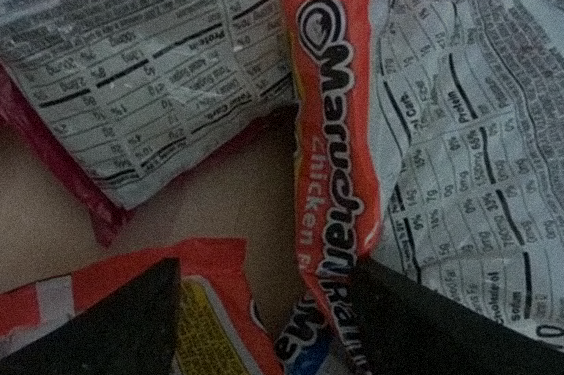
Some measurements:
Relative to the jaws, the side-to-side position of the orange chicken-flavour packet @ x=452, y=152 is 1.9 in right.
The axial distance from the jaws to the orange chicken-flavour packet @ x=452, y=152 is 0.5 in.
